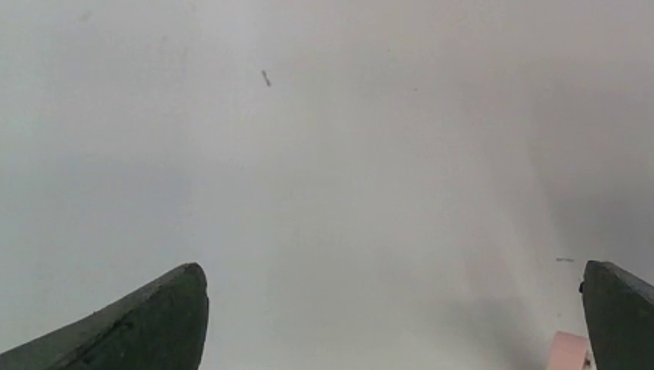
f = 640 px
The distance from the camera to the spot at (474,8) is 48.3 cm.
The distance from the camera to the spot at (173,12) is 41.9 cm.
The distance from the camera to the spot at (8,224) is 32.6 cm.
